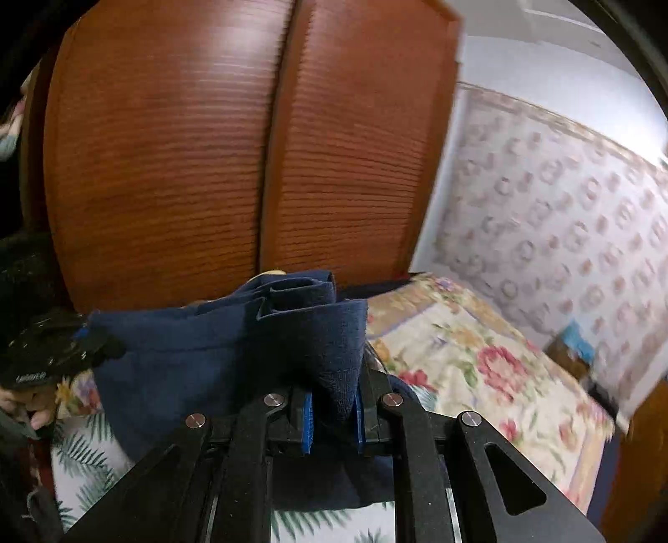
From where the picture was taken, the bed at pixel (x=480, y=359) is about 79.0 centimeters away.
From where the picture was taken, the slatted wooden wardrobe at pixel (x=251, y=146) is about 66.1 centimeters away.
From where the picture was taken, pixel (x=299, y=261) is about 96.9 centimeters away.
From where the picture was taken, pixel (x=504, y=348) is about 87.3 centimeters away.
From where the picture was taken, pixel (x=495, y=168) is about 142.3 centimeters away.
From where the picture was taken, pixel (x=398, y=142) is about 94.1 centimeters away.
